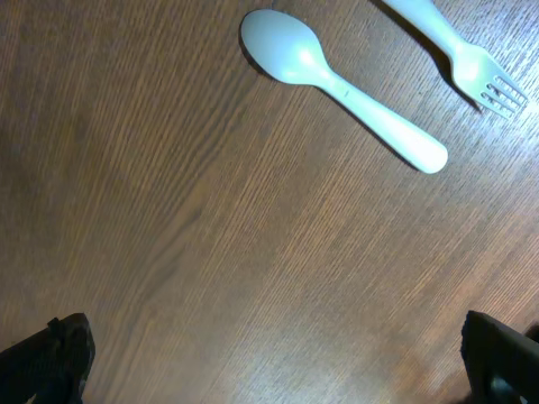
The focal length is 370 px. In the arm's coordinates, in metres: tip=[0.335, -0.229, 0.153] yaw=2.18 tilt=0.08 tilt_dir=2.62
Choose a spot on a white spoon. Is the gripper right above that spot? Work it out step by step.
White spoon: at (283, 45)
Going straight down, the gripper lands at: (251, 160)
Offset right in the picture ≈ 0.019 m
Offset up in the picture ≈ 0.071 m
Picture right, in the arm's axes = (cos(yaw), sin(yaw)) = (cos(2.18), sin(2.18)) = (-0.572, 0.820)
Picture up, in the arm's axes = (-sin(yaw), cos(yaw)) = (-0.820, -0.572)
Move = offset right * picture right + offset up * picture up = 0.019 * (-0.572, 0.820) + 0.071 * (-0.820, -0.572) = (-0.069, -0.025) m
Goal = tip + move = (0.335, -0.229) + (-0.069, -0.025) = (0.266, -0.254) m
Length of the move = sqrt((-0.069)^2 + (-0.025)^2) = 0.073 m
Lined up (within 0.02 m)? 0.073 >= 0.02, so no
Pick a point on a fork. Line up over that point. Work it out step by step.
Fork: at (480, 77)
Going straight down, the gripper lands at: (251, 160)
Offset right in the picture ≈ 0.143 m
Offset up in the picture ≈ 0.054 m
Picture right, in the arm's axes = (cos(yaw), sin(yaw)) = (cos(2.18), sin(2.18)) = (-0.572, 0.820)
Picture up, in the arm's axes = (-sin(yaw), cos(yaw)) = (-0.820, -0.572)
Move = offset right * picture right + offset up * picture up = 0.143 * (-0.572, 0.820) + 0.054 * (-0.820, -0.572) = (-0.126, 0.086) m
Goal = tip + move = (0.335, -0.229) + (-0.126, 0.086) = (0.209, -0.143) m
Length of the move = sqrt((-0.126)^2 + 0.086^2) = 0.153 m
Already lined up (within 0.02 m)? 0.153 >= 0.02, so no
